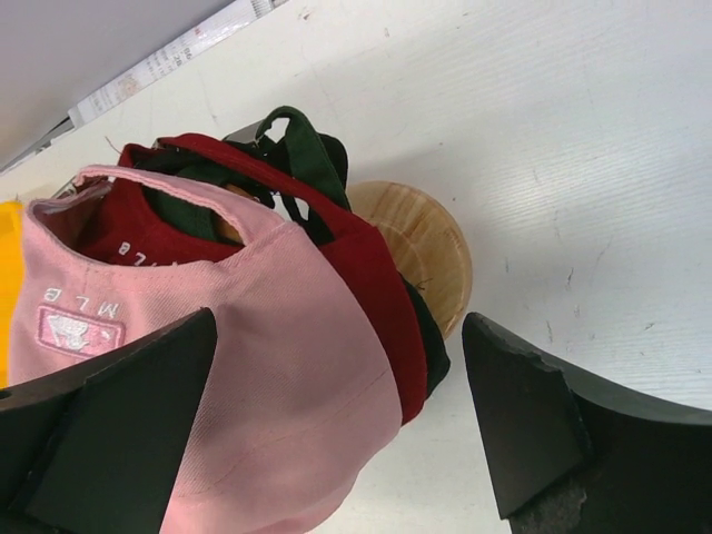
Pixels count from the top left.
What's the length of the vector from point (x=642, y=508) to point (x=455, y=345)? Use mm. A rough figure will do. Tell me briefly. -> Approximately 303 mm.
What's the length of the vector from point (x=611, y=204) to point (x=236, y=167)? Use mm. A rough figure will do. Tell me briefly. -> Approximately 258 mm.
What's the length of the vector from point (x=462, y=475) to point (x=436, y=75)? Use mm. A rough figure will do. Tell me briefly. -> Approximately 331 mm.
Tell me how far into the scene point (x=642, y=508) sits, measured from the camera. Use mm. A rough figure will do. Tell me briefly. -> Estimated at 61 mm.
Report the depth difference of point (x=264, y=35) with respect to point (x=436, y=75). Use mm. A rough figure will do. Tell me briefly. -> Looks like 64 mm.
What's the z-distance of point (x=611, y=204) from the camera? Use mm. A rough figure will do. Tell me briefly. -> Roughly 299 mm from the viewpoint.
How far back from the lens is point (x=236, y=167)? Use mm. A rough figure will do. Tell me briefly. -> 172 mm.
